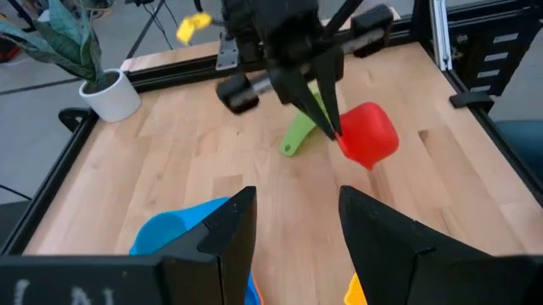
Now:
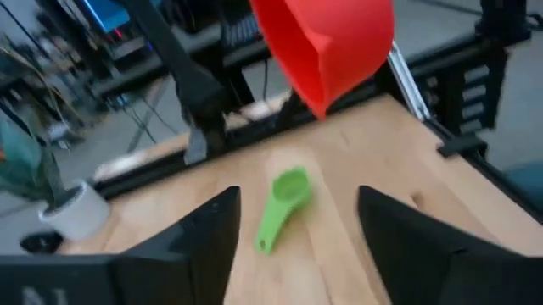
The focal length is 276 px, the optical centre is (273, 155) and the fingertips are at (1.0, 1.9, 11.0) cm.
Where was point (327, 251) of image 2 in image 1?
[340, 161]
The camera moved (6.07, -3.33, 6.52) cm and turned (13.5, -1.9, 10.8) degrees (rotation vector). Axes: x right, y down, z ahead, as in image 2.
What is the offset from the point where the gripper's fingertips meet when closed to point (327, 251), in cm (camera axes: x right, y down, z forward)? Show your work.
Same point in image 1: (340, 161)
Lens distortion: small
With the camera's turn undone = (340, 161) rotated by (-13.5, 1.9, -10.8) degrees = (358, 213)
Shift in y = 213 - 251 = -38 px
Pixels from centre = 213 - 155 = 58 px
Depth = (focal length * move down - pixels from centre * move ahead) / shift = (276 * (-3.33) - 58 * 6.52) / (-38) = (-919.08 - 378.16) / (-38) = -1297.24 / (-38) = 34.1 cm
Right of the camera = (x - centre x) * depth / focal length = (327 - 273) * 34.1 / 276 = 6.7 cm
Down from the camera = (y - centre y) * depth / focal length = (251 - 155) * 34.1 / 276 = 11.9 cm
Offset = (right, down, depth) - fingertips = (6.7, 11.9, 34.1) - (1.0, 1.9, 11.0) = (5.7, 10.0, 23.1) cm
Is that point where the fingertips would close? no
